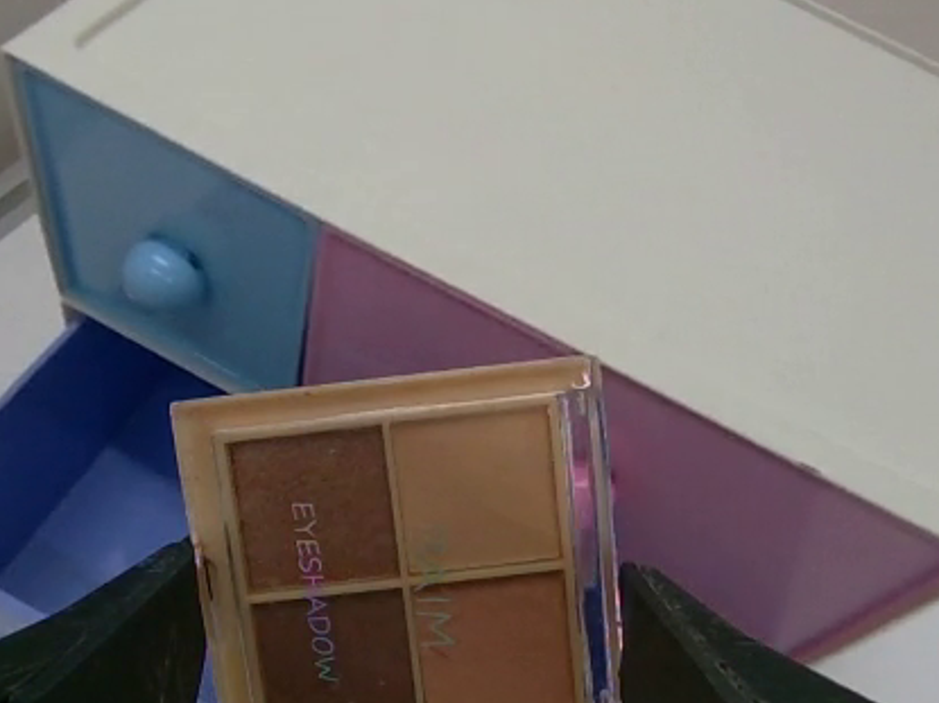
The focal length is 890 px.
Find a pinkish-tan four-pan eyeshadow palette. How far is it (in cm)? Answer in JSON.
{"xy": [403, 577], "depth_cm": 14.2}
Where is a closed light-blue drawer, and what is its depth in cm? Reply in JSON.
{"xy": [168, 252], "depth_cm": 21.0}
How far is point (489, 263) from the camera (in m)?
0.186
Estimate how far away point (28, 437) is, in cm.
26.2
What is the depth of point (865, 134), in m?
0.240
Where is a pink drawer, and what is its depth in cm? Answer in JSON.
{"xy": [403, 304], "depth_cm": 19.2}
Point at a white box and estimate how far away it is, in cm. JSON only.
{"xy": [630, 184], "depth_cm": 20.8}
